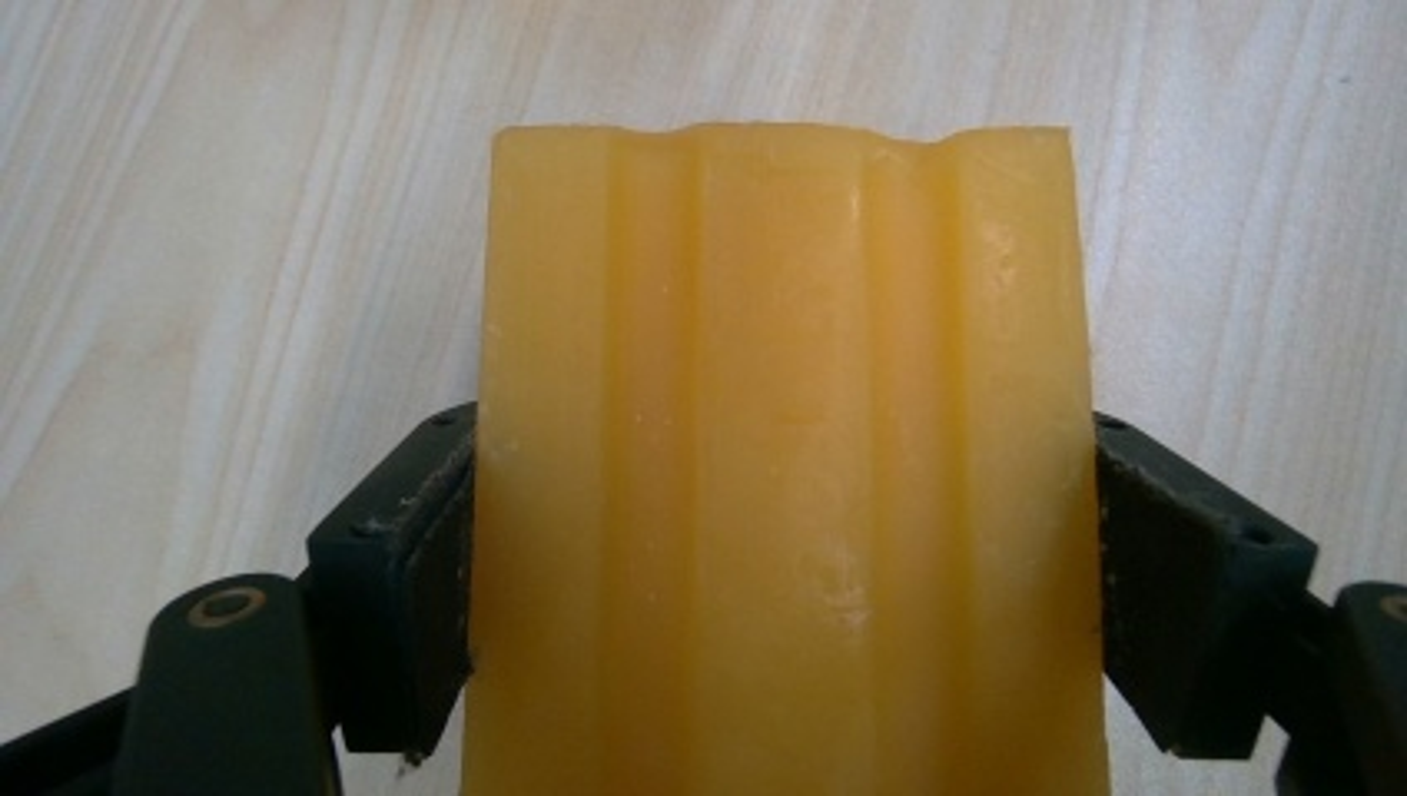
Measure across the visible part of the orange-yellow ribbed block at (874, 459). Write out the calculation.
Real size ≈ 6.7 cm
Opposite edges: (476, 459), (1093, 459)
Size in pixels = 1093 - 476 = 617 px
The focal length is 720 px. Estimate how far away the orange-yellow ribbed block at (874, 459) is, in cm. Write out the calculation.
Distance = focal length · real size / size in pixels = 720 · 6.7 / 617 = 7.8 cm
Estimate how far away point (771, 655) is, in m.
0.074
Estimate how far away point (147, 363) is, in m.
0.138
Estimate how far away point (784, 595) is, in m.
0.074
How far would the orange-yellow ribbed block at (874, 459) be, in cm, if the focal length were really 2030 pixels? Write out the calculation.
Distance = focal length · real size / size in pixels = 2030 · 6.7 / 617 = 22.0 cm
